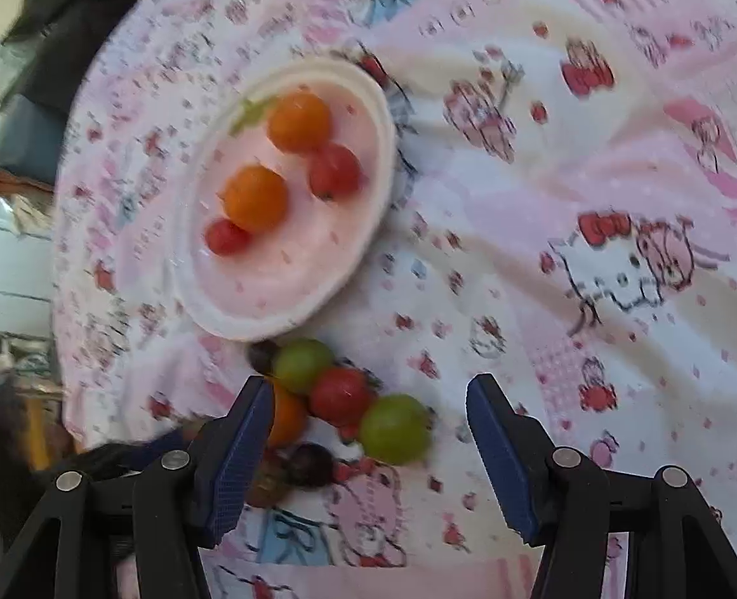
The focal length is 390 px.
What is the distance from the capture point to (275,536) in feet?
0.636

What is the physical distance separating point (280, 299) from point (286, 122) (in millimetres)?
114

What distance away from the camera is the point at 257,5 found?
1.040 ft

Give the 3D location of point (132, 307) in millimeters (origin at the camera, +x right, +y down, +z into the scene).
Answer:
(-230, 10, 334)

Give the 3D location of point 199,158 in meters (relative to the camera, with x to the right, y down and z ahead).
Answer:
(-0.141, -0.115, 0.288)

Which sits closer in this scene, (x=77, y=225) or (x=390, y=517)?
(x=390, y=517)

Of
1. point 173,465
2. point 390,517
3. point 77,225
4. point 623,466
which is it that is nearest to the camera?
point 173,465

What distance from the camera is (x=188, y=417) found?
267mm

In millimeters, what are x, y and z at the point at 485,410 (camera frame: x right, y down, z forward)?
(31, 30, 100)

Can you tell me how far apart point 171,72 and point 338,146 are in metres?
0.333

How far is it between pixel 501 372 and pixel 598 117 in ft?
0.414

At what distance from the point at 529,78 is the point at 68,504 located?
232 mm

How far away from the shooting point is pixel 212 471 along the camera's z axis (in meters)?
0.075

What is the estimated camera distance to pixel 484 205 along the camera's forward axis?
0.175 metres

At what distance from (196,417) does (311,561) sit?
141mm

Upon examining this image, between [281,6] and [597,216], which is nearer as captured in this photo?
[597,216]

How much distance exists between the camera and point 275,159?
0.271m

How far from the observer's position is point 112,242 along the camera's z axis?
34.7 centimetres

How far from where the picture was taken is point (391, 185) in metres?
0.205

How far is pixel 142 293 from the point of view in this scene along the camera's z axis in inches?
12.96

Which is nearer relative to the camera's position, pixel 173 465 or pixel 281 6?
pixel 173 465

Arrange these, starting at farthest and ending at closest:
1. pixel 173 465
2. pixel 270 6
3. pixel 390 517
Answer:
1. pixel 270 6
2. pixel 390 517
3. pixel 173 465

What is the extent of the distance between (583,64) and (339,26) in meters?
0.168
